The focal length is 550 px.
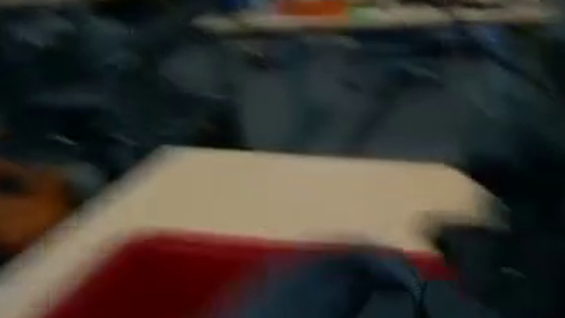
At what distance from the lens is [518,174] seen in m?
0.291

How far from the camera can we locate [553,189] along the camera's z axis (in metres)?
0.286

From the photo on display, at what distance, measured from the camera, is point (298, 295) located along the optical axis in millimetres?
128

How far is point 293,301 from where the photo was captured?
0.420 ft
